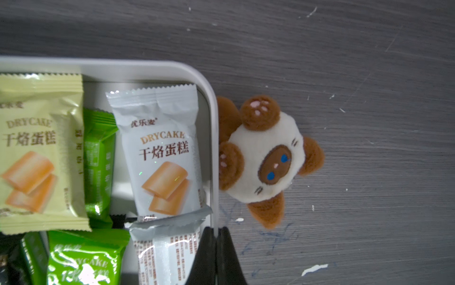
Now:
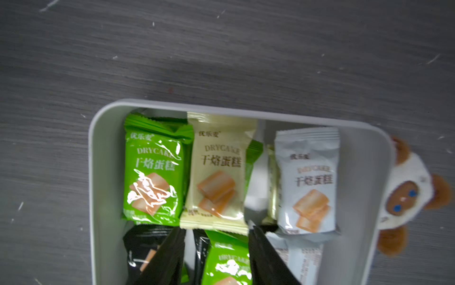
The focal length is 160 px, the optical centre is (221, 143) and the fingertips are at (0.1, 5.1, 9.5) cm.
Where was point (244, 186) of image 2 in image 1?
[80, 169]
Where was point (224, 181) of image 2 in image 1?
[38, 164]
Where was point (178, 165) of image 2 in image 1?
out of view
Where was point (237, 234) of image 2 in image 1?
[81, 231]
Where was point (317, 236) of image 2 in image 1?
[185, 219]
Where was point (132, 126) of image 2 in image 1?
out of view
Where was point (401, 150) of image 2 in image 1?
[271, 110]
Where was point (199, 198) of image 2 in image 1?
[7, 191]
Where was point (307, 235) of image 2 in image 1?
[169, 219]
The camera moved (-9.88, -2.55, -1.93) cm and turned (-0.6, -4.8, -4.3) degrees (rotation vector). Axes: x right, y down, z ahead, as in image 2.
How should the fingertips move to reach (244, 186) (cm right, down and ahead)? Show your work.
In image 1: (80, 169)
Lens distortion: small
With the camera's turn undone = (80, 169) rotated by (0.6, 4.8, 4.3) degrees = (101, 156)
Disparity in x = 101 - 244 = -143 px
Pixels from centre = 101 - 221 = -120 px
Depth = (focal length × move right - pixels from centre × move ahead) / disparity = (160 × (-9.88) - (-120) × (-1.93)) / (-143) = (-1580.8 - 231.6) / (-143) = -1812.4 / (-143) = 12.7 cm
Right of the camera ≈ 1.9 cm
Down from the camera ≈ 3.2 cm
Offset = (right, down, depth) - fingertips = (1.9, 3.2, 12.7) - (0.1, 5.1, 9.5) = (1.8, -1.9, 3.2) cm
Would the fingertips close on that exact spot? no
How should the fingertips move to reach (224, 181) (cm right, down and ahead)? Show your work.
In image 1: (38, 164)
Lens distortion: small
With the camera's turn undone = (38, 164) rotated by (0.6, 4.8, 4.3) degrees = (66, 148)
Disparity in x = 66 - 224 = -158 px
Pixels from centre = 66 - 221 = -155 px
Depth = (focal length × move right - pixels from centre × move ahead) / disparity = (160 × (-9.88) - (-155) × (-1.93)) / (-158) = (-1580.8 - 299.15) / (-158) = -1879.95 / (-158) = 11.9 cm
Right of the camera ≈ 0.2 cm
Down from the camera ≈ 2.6 cm
Offset = (right, down, depth) - fingertips = (0.2, 2.6, 11.9) - (0.1, 5.1, 9.5) = (0.1, -2.5, 2.4) cm
Would the fingertips close on that exact spot? no
